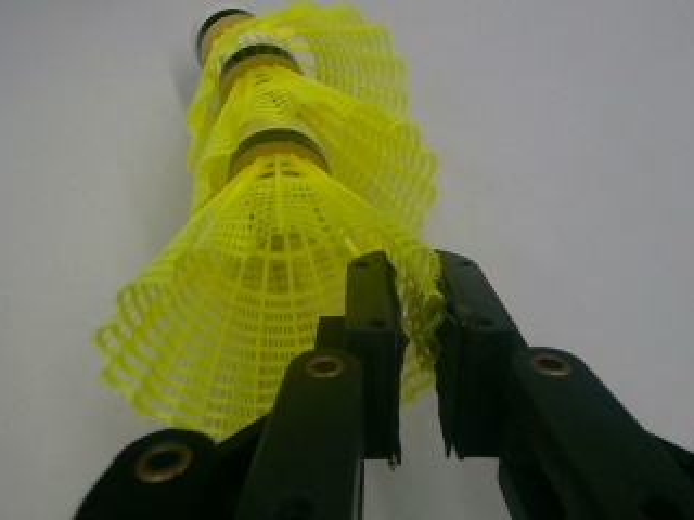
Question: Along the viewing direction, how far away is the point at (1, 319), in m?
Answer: Around 0.120 metres.

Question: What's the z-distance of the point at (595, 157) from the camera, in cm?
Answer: Close to 19.2 centimetres.

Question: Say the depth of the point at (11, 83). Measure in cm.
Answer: 16.0 centimetres, roughly.

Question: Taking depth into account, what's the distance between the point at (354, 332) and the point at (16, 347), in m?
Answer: About 0.094 metres, straight-line.

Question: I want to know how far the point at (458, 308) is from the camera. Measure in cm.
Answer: It's roughly 7.7 centimetres from the lens.

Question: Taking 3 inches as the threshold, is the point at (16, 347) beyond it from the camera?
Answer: Yep

